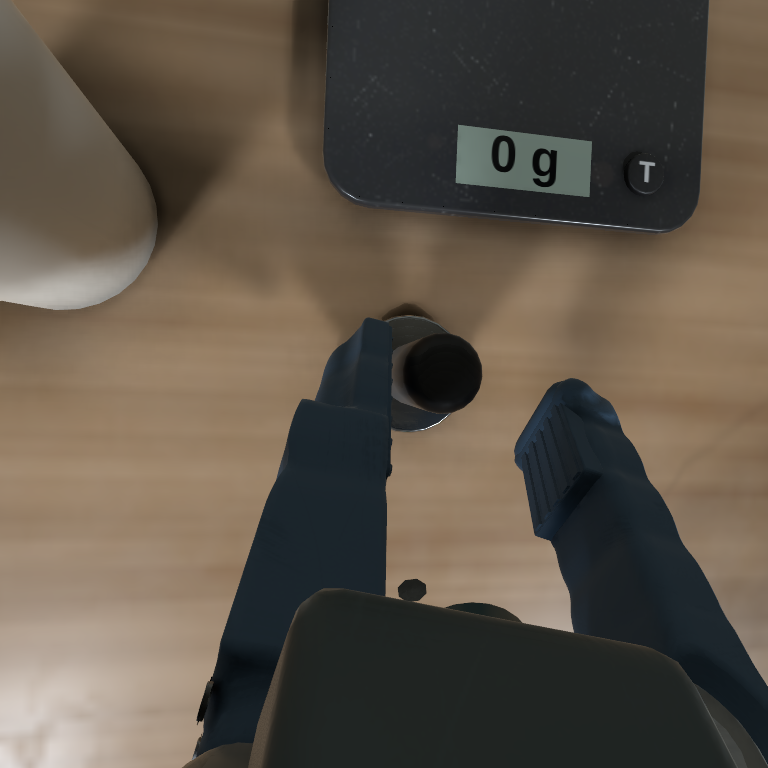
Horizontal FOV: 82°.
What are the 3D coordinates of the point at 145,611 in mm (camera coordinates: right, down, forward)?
(-101, 96, 185)

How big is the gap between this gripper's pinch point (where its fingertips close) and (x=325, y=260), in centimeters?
6.9

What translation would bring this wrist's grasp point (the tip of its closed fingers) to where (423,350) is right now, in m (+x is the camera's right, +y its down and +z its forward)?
(0.013, -0.004, -0.017)

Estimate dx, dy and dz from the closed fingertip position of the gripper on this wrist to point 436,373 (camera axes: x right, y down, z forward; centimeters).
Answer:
(1.7, 0.3, -1.7)

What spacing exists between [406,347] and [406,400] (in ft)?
0.060

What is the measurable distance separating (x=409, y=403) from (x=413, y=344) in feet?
0.080

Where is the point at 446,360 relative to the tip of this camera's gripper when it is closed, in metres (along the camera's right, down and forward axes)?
(0.020, -0.001, -0.016)

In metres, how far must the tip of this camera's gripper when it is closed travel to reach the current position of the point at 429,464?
0.070

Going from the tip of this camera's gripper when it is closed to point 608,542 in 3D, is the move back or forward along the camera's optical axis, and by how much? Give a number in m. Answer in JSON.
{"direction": "back", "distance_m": 0.051}

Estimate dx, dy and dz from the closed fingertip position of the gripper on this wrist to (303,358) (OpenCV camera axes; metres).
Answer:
(-0.035, -0.005, 0.042)

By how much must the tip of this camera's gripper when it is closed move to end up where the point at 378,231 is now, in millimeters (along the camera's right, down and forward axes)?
(-2, -62, 45)

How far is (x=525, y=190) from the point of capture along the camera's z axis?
0.186 meters

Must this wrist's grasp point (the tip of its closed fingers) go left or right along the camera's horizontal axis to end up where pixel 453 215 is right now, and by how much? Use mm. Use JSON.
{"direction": "right", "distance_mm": 30}

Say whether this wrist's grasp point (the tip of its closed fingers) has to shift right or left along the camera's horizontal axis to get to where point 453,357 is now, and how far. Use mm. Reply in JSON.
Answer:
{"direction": "right", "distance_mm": 22}

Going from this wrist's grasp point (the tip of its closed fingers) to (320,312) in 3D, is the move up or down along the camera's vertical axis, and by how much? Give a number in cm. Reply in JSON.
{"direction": "up", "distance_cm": 2.5}

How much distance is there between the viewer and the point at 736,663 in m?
0.072

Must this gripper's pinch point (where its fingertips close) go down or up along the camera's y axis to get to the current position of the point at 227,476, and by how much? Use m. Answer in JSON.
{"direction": "down", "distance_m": 0.046}

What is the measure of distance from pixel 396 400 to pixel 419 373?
58 mm

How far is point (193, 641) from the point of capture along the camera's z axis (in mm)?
188

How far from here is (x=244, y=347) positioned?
189mm
